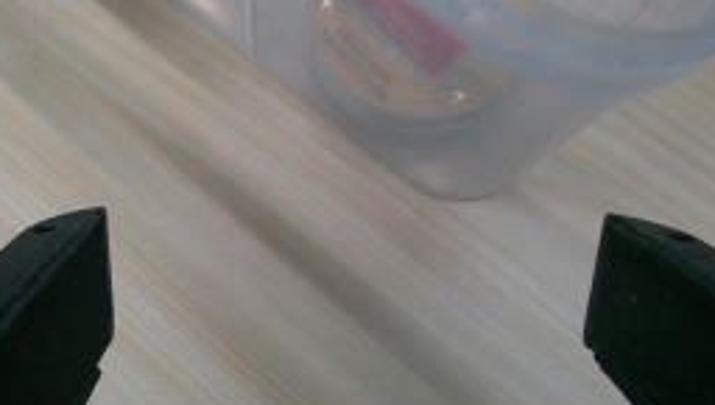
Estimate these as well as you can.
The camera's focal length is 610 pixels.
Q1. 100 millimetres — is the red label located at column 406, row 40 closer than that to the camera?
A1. No

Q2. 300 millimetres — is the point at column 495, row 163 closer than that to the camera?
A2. Yes

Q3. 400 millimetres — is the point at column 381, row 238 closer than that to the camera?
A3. Yes

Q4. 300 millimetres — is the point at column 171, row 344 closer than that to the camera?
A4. Yes

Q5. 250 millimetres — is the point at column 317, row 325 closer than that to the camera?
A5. Yes

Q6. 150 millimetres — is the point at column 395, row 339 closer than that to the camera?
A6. No

